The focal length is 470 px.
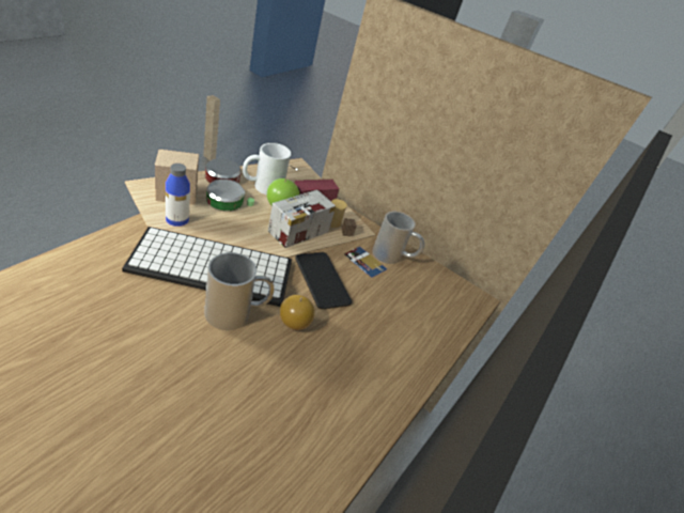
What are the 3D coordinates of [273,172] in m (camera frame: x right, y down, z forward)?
(-0.162, -0.196, 1.081)

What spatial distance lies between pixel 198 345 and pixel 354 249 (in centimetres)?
42.5

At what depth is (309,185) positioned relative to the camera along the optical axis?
43.84 inches

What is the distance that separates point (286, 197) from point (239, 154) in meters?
1.88

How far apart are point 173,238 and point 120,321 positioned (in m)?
0.21

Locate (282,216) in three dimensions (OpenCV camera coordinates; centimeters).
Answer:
(-12.3, -8.3, 95.8)

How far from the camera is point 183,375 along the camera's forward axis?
2.325 feet

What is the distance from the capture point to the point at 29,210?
2.00 meters

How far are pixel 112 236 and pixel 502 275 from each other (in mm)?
1010

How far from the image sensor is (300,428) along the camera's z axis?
2.285 feet

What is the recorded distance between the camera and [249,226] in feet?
3.33

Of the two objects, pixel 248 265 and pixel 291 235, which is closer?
pixel 248 265

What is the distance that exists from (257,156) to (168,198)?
247 millimetres

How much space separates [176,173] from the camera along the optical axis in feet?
2.90

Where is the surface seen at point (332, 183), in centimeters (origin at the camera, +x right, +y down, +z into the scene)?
(-2.4, -17.9, 114.6)

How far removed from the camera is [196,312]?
0.81 metres

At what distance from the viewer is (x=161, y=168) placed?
0.95 metres

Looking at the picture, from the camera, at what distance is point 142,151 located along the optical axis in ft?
8.41

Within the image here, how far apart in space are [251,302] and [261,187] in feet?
1.28

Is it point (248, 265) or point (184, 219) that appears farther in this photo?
point (184, 219)
